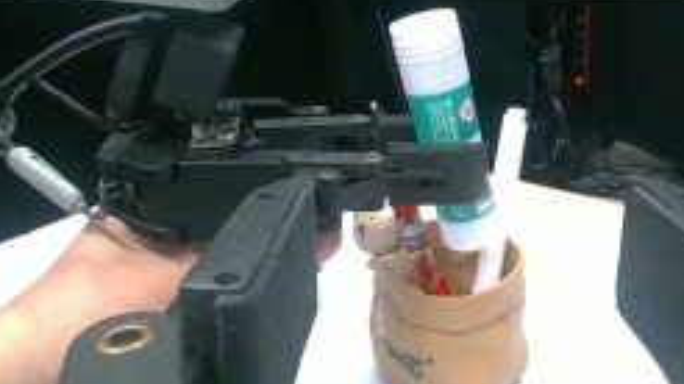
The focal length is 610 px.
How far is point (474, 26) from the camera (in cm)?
157.8
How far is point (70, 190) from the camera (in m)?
0.226
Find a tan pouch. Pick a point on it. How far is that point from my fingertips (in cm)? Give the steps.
Where the fingertips would meet: at (452, 219), depth: about 11.2 cm
Tan pouch: at (446, 340), depth: about 27.9 cm
Forward = object depth - fingertip depth = 27.9 - 11.2 = 16.7 cm
Right of the fingertips: about 1.0 cm
Down from the fingertips: about 6.6 cm
Distance = sqrt(forward^2 + right^2 + down^2) = sqrt(16.7^2 + 1.0^2 + 6.6^2) = 18.0 cm
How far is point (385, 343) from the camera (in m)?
0.309
